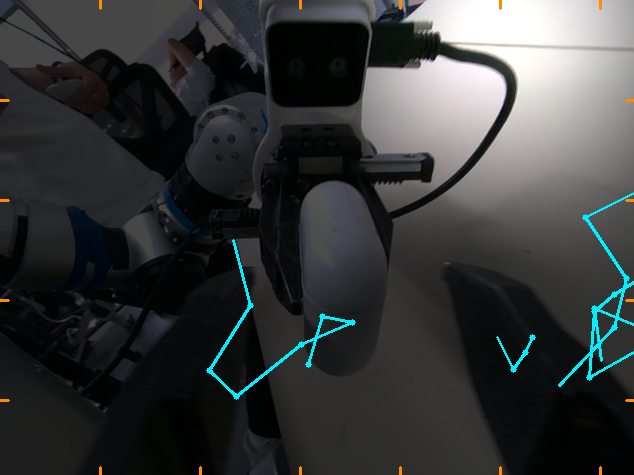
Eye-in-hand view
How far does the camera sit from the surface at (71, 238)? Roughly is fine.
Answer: 29 centimeters
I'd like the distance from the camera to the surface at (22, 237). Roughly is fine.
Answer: 27 centimeters
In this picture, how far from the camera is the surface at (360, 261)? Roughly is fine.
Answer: 9 centimeters
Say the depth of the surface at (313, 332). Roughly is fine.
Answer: 10 centimeters
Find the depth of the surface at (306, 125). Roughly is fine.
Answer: 18 centimeters
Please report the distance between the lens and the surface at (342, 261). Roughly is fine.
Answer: 9 centimeters
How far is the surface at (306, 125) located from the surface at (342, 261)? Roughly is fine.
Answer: 11 centimeters
